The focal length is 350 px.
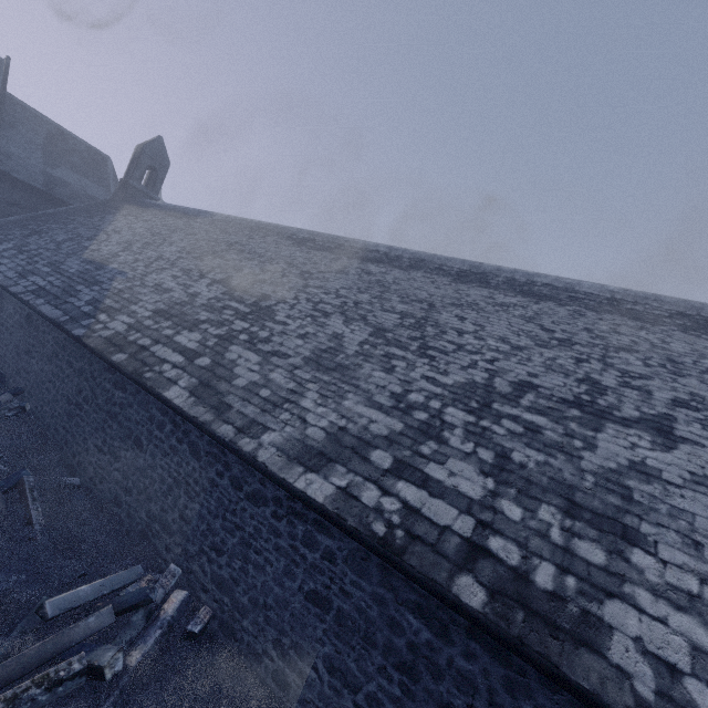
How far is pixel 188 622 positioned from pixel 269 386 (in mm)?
3767

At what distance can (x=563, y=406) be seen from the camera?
6000mm

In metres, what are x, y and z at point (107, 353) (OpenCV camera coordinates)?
(-5.49, -0.01, 7.89)

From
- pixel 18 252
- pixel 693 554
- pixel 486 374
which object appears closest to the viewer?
pixel 693 554

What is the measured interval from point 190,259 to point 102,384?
20.2 ft

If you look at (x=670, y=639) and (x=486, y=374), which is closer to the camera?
(x=670, y=639)

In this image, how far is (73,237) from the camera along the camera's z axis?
15.6 meters

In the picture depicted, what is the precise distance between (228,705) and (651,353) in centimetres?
918

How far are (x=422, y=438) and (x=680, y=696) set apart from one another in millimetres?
3448

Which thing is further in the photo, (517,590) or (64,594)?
(64,594)

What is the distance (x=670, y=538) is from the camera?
4.13 m

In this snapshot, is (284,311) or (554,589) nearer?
(554,589)

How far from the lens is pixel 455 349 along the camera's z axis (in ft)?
25.0

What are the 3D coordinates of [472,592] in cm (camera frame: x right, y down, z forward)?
(127, 255, 378)

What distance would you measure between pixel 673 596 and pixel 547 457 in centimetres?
185

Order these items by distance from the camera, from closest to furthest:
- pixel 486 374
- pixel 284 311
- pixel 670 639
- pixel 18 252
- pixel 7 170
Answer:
1. pixel 670 639
2. pixel 486 374
3. pixel 284 311
4. pixel 18 252
5. pixel 7 170

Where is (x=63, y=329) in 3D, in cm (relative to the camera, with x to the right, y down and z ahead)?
(-740, -63, 902)

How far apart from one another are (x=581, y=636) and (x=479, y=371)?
4.25 metres

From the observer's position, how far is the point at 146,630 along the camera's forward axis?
4758mm

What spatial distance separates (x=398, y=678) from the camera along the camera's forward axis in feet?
13.2

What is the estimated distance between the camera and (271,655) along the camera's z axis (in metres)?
4.82

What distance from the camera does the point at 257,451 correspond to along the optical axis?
545 centimetres

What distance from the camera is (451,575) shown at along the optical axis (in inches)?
154
